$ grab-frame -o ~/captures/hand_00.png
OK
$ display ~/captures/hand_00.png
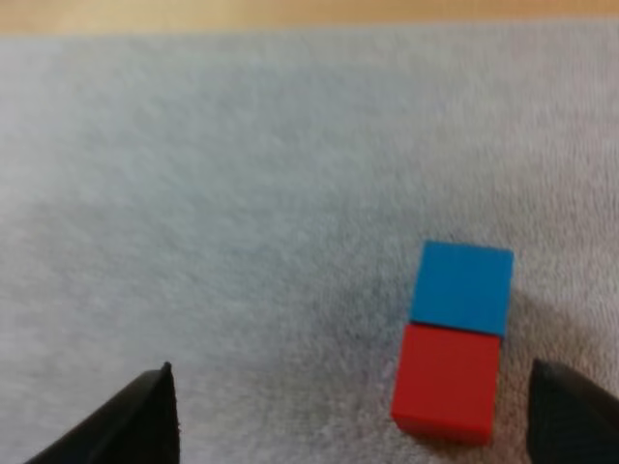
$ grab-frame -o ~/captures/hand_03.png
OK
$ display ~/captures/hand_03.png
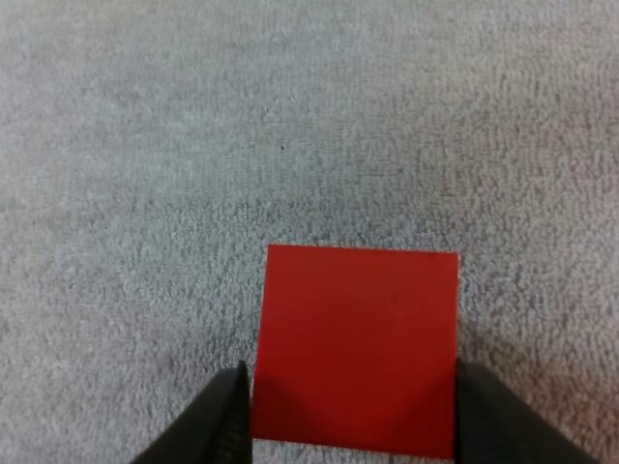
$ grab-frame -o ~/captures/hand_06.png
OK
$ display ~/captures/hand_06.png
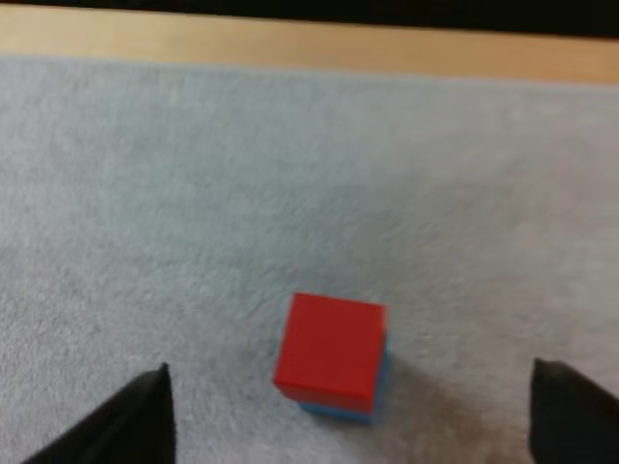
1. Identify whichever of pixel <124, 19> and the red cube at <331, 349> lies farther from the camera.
Pixel <124, 19> lies farther out.
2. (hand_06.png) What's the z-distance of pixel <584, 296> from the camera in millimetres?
Roughly 310 mm from the viewpoint.
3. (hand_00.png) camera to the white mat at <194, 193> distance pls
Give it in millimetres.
I'd estimate 360 mm.
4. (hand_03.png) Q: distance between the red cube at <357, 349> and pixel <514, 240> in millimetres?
Somewhere around 96 mm.
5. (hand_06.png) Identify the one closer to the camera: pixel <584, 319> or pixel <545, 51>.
I'd say pixel <584, 319>.
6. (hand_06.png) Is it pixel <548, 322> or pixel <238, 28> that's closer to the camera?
Pixel <548, 322>.
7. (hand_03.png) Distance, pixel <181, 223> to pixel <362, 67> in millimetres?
Somewhere around 92 mm.
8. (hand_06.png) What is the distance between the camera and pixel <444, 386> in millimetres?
Maybe 301 mm.
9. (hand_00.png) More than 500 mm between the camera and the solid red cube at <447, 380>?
No.
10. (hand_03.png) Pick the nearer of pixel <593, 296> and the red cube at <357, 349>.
Should be the red cube at <357, 349>.
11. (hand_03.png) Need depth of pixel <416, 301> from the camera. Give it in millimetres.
Roughly 120 mm from the viewpoint.
